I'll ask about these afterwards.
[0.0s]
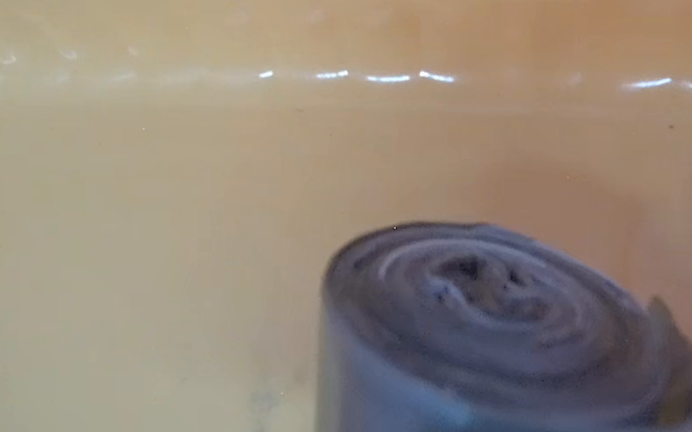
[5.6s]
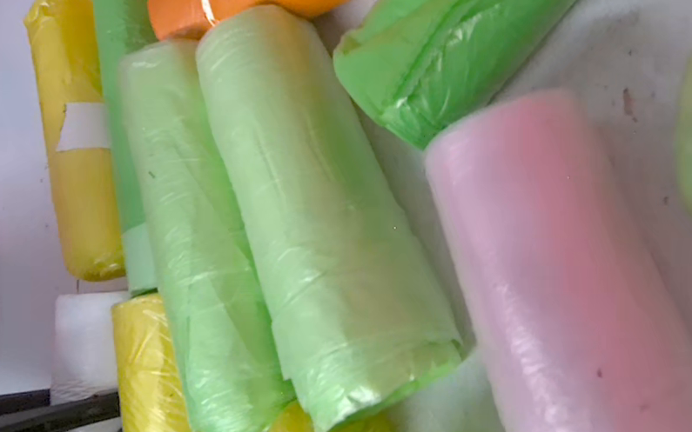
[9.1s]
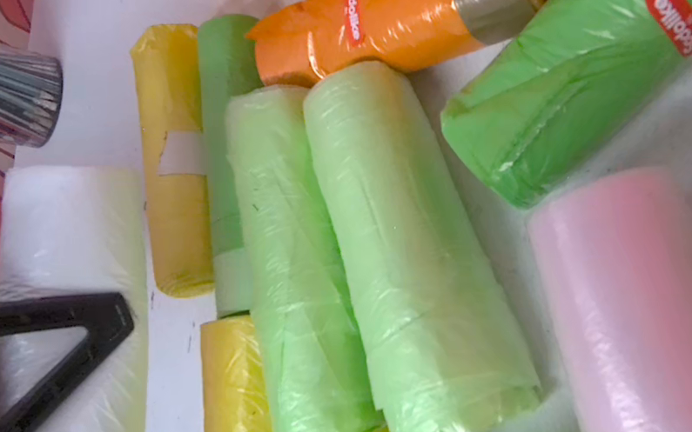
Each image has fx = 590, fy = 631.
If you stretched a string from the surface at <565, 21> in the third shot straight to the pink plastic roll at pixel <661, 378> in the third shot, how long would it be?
Approx. 98 millimetres.
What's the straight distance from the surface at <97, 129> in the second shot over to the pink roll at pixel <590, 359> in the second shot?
Approx. 277 millimetres.
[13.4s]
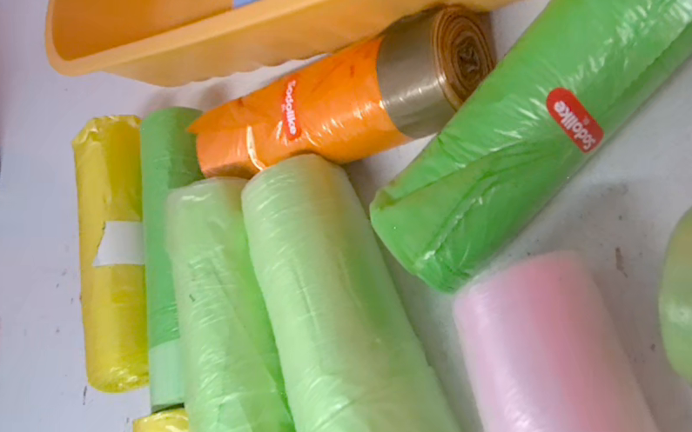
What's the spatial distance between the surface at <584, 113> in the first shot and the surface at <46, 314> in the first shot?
Approx. 163 millimetres.
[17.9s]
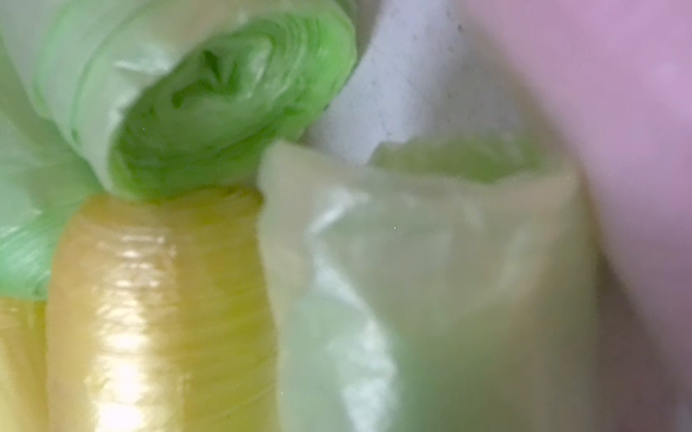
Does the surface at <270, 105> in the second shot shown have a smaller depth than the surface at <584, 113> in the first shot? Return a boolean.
False
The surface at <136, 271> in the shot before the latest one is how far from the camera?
Approx. 347 millimetres.
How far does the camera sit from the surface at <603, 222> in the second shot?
Approx. 132 millimetres.
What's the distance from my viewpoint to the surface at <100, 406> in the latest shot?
Approx. 121 millimetres.
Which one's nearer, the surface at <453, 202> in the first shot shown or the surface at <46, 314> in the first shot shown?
The surface at <453, 202> in the first shot shown.
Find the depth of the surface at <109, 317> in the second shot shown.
Approx. 312 millimetres.
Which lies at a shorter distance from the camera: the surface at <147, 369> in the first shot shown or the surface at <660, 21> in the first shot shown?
The surface at <660, 21> in the first shot shown.
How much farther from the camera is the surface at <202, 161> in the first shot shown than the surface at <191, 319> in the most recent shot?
68 millimetres.
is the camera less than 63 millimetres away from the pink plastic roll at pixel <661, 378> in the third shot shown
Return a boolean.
False
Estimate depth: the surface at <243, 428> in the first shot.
Approx. 167 millimetres.
